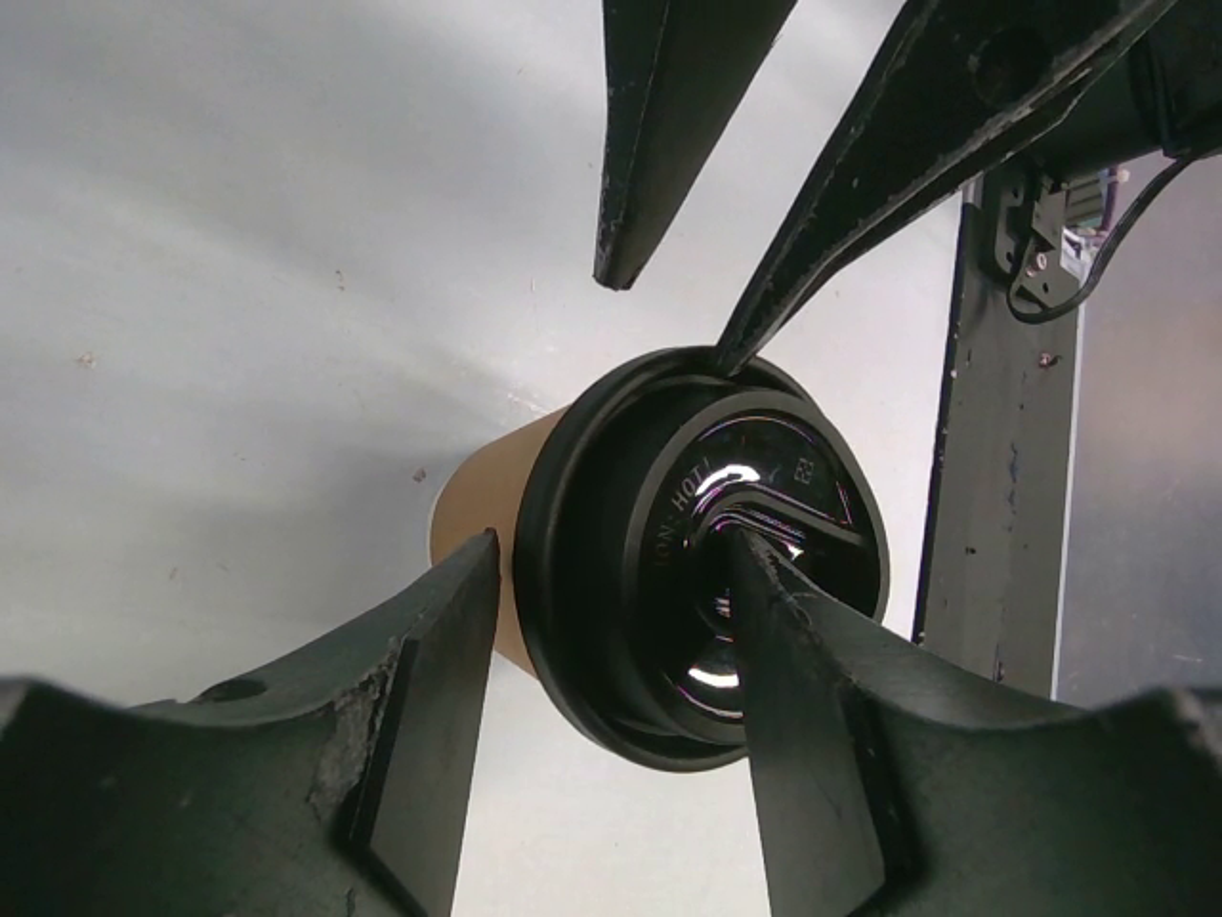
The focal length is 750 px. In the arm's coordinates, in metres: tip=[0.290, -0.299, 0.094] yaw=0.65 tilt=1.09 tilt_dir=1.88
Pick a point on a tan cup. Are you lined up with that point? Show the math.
Tan cup: pixel (482, 497)
Spot straight below the gripper: (608, 552)
Gap right in the picture ≈ -0.009 m
Gap up in the picture ≈ 0.013 m
Picture right, in the arm's axes = (cos(yaw), sin(yaw)) = (cos(0.65), sin(0.65)) = (0.796, 0.605)
Picture up, in the arm's axes = (-sin(yaw), cos(yaw)) = (-0.605, 0.796)
Move = gap right * picture right + gap up * picture up = -0.009 * (0.796, 0.605) + 0.013 * (-0.605, 0.796) = (-0.015, 0.005) m
Target = tip + move = (0.290, -0.299) + (-0.015, 0.005) = (0.275, -0.294) m
Distance to move = sqrt((-0.015)^2 + 0.005^2) = 0.016 m
Lined up (within 0.02 m)? 0.016 < 0.02, so yes
